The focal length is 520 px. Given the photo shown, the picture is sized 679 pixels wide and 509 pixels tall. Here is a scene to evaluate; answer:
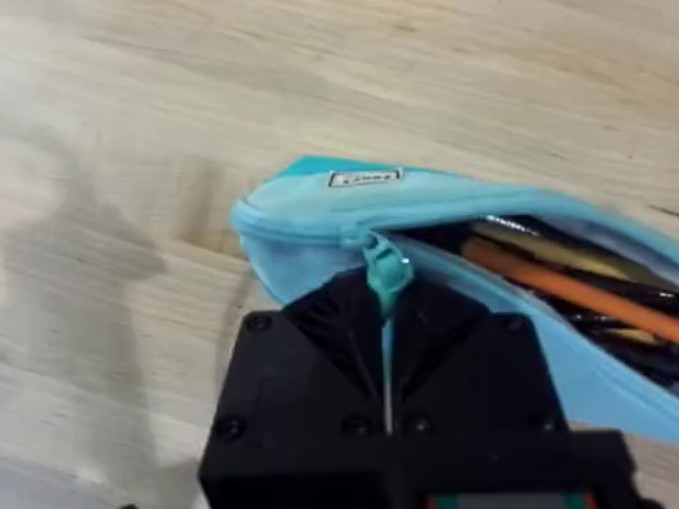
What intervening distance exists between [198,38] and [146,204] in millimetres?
95

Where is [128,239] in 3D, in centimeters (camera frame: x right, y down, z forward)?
(-11.3, -0.8, 28.9)

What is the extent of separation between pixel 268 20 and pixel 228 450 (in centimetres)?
24.5

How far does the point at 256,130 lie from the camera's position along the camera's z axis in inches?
11.14

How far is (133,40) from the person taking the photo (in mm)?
291

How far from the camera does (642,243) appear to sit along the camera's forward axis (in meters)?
0.20

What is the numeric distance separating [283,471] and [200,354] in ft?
0.64

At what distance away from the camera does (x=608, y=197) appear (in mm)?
262

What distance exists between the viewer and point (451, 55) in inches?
10.74

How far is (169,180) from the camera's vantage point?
0.29m

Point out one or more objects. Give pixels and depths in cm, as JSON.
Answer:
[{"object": "orange pen", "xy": [582, 289], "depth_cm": 22.1}, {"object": "bag", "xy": [491, 283], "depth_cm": 19.5}]

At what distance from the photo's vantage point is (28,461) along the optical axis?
0.29 metres

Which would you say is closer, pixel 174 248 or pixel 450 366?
pixel 450 366

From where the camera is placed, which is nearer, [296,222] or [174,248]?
[296,222]

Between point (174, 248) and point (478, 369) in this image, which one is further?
point (174, 248)

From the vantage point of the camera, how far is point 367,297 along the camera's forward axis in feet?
0.54

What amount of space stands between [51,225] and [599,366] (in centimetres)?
28.0

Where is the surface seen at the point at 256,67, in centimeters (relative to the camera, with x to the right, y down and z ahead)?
(-4.4, -10.2, 28.4)
